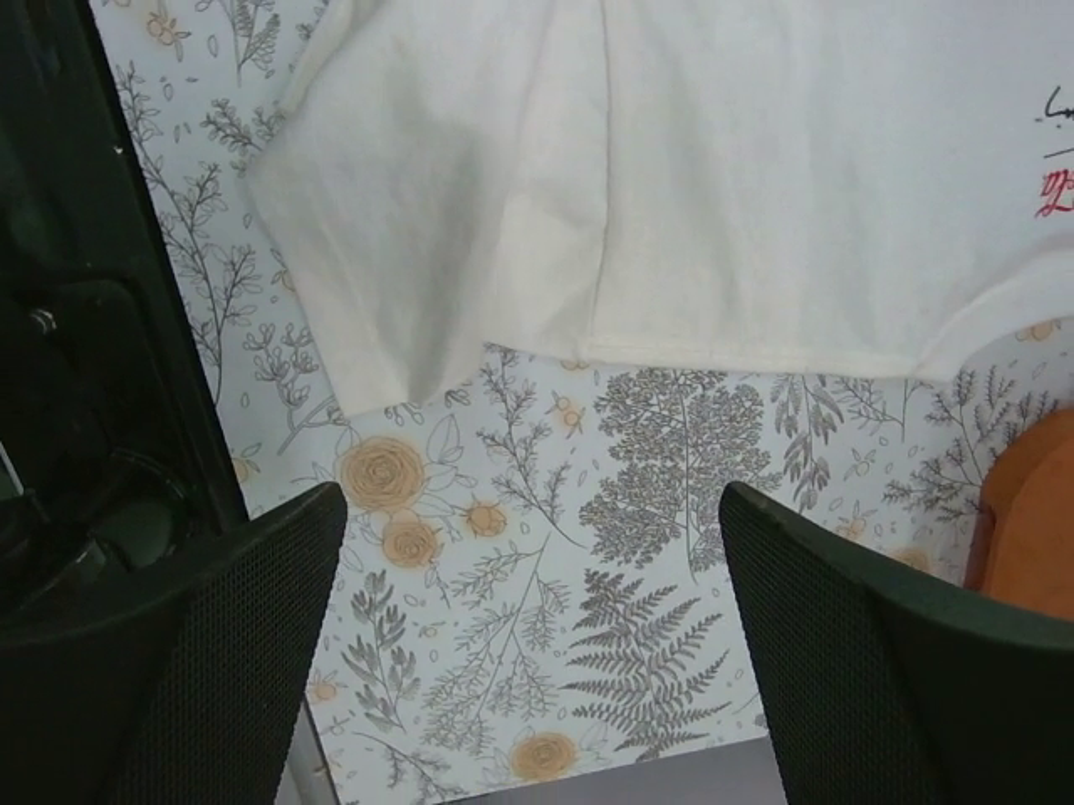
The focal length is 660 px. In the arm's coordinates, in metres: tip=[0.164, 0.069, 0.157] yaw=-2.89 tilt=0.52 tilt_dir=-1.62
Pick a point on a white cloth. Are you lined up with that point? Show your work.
White cloth: at (747, 185)
Spot straight below the gripper: (478, 326)
Error right in the image ≈ 0.117 m
Error up in the image ≈ 0.059 m
Image right, in the arm's axes = (cos(yaw), sin(yaw)) = (cos(-2.89), sin(-2.89)) = (-0.969, -0.249)
Image up, in the arm's axes = (-sin(yaw), cos(yaw)) = (0.249, -0.969)
Move = error right · image right + error up · image up = 0.117 · (-0.969, -0.249) + 0.059 · (0.249, -0.969) = (-0.099, -0.086) m
Target = tip + move = (0.164, 0.069) + (-0.099, -0.086) = (0.065, -0.017) m
Distance to move = √((-0.099)² + (-0.086)²) = 0.131 m
Lined up (within 0.02 m)? 0.131 ≥ 0.02, so no
